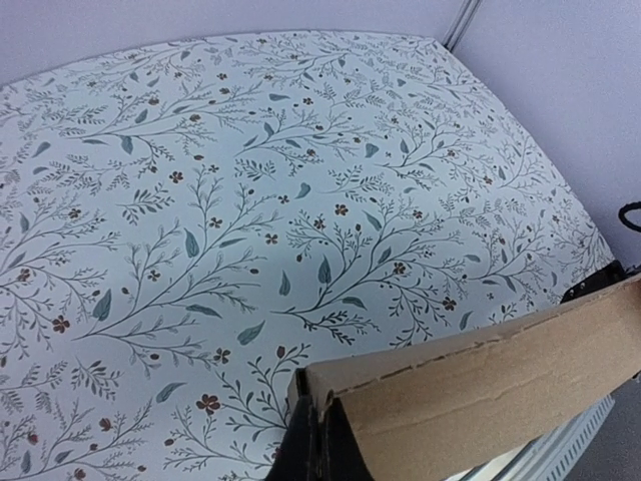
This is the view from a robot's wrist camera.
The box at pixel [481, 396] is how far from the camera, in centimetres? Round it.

about 14 centimetres

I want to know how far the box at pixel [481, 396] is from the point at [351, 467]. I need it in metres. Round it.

about 0.11 metres

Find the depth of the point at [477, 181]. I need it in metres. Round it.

about 0.50 metres

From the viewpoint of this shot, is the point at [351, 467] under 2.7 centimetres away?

no

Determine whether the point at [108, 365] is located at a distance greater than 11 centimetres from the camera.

yes

